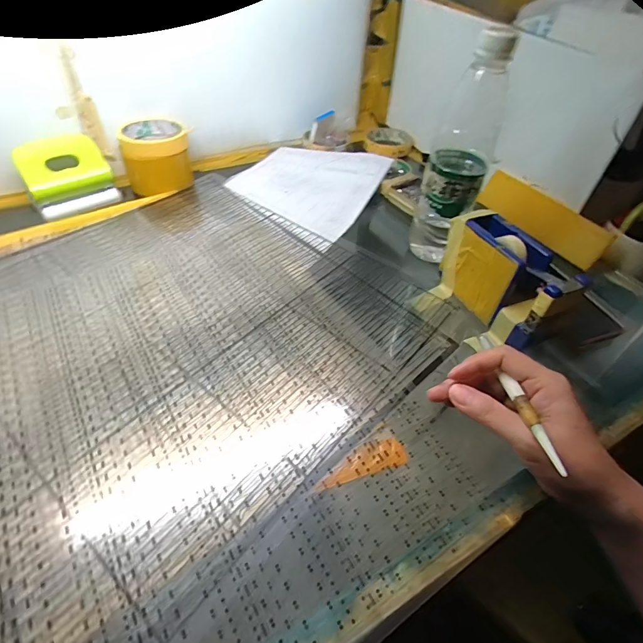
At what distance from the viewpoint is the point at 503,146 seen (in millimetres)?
634

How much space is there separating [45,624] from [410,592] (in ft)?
0.698

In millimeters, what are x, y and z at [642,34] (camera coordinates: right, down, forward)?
(357, -319, 433)

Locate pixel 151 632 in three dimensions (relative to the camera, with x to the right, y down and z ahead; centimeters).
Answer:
(-9.6, 17.6, 22.0)

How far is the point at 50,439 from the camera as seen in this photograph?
0.294m

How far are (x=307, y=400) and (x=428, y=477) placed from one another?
0.365 feet

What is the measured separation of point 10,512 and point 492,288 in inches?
16.95

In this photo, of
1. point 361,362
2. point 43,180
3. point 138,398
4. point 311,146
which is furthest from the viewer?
point 311,146

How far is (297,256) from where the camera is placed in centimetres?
47.3

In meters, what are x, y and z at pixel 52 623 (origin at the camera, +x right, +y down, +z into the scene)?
(-0.152, 0.171, 0.221)

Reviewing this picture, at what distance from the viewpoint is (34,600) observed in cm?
22.7

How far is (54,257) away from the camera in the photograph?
45.1 centimetres

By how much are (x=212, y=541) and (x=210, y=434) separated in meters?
0.076

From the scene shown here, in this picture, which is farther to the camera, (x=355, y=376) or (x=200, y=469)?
(x=355, y=376)

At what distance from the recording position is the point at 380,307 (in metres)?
0.417

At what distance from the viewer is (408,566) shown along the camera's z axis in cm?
25.1

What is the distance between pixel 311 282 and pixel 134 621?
320 mm

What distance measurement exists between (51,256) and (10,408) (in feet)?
0.699

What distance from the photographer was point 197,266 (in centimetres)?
45.0

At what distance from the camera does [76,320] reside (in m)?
0.382

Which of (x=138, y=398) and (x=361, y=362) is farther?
(x=361, y=362)

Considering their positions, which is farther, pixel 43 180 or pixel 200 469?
pixel 43 180

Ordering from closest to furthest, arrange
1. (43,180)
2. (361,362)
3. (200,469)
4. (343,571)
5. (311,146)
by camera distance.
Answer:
(343,571), (200,469), (361,362), (43,180), (311,146)
